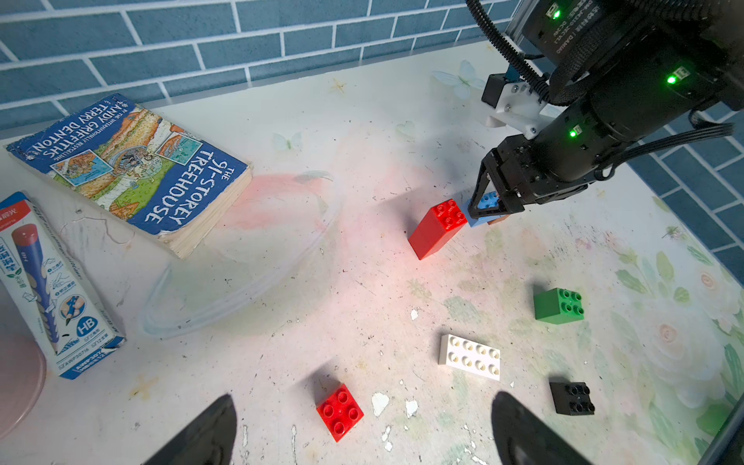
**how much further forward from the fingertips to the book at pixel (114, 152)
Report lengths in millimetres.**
249 millimetres

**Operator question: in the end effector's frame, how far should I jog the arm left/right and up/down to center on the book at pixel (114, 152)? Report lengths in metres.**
left by 0.282 metres; up by 0.046 metres

